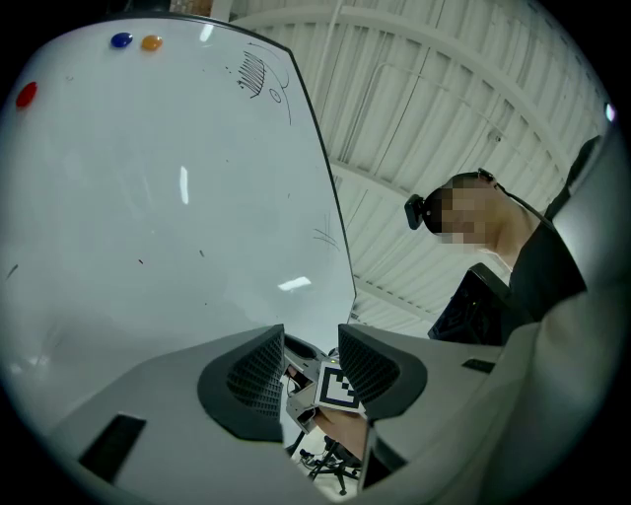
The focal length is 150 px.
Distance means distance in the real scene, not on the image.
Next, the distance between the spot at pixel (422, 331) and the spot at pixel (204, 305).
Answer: 465.8 centimetres.
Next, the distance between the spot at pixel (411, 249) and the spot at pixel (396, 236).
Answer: 30.9 centimetres.
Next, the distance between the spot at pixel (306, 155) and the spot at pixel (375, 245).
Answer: 199.7 centimetres.
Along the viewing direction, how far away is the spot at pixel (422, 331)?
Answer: 312.2 centimetres.
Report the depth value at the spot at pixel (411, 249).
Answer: 187.9 centimetres.
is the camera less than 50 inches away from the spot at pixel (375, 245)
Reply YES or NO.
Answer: NO.
